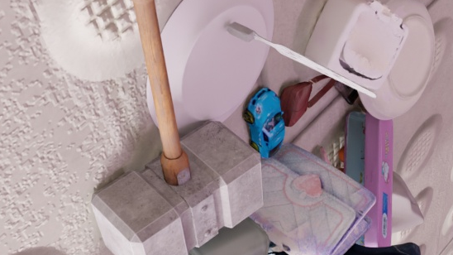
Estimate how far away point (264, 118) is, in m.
0.905
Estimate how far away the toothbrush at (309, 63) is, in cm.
70.9
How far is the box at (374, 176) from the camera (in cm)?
111.5
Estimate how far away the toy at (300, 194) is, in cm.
105.4
